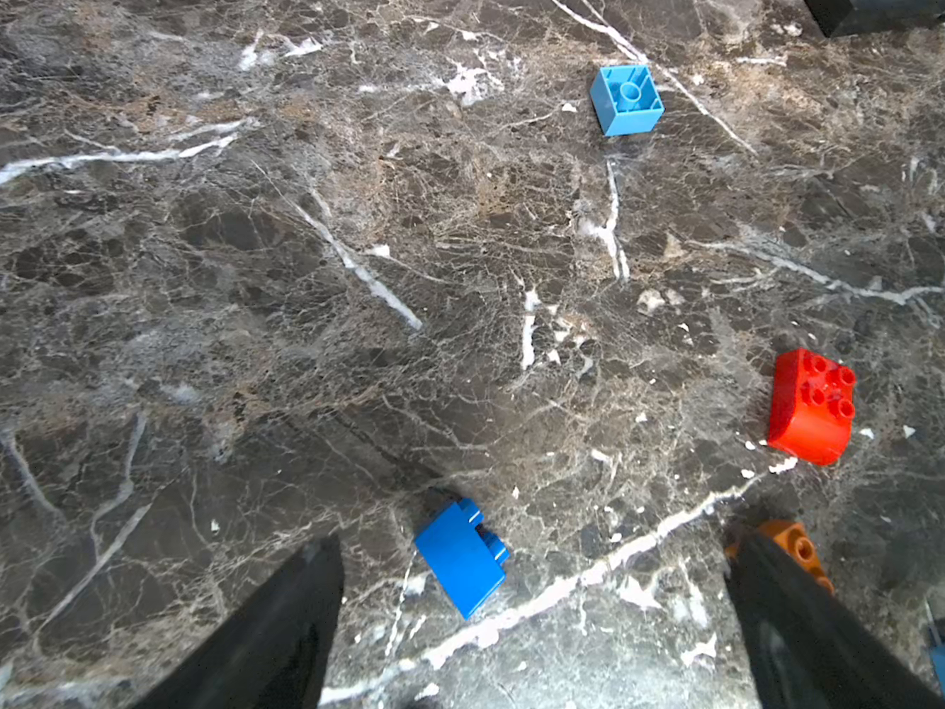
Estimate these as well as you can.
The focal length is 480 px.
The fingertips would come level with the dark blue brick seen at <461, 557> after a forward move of 0.051 meters.
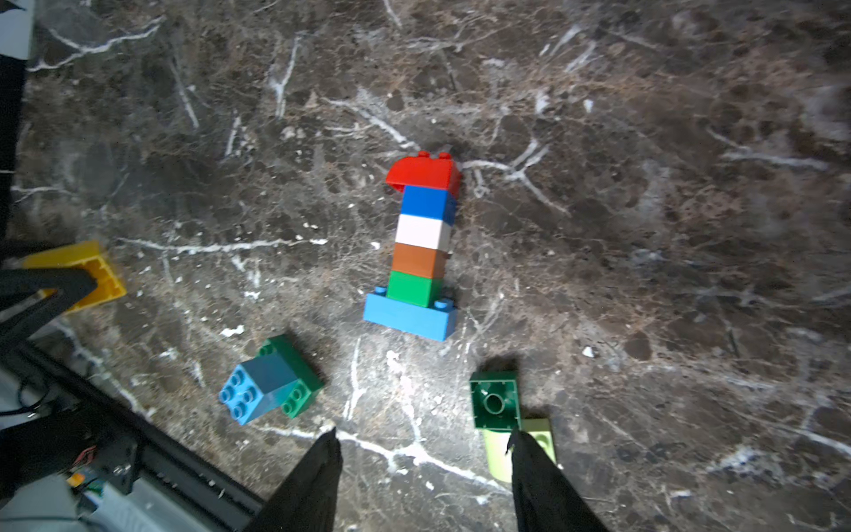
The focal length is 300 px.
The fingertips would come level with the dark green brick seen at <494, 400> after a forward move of 0.089 meters.
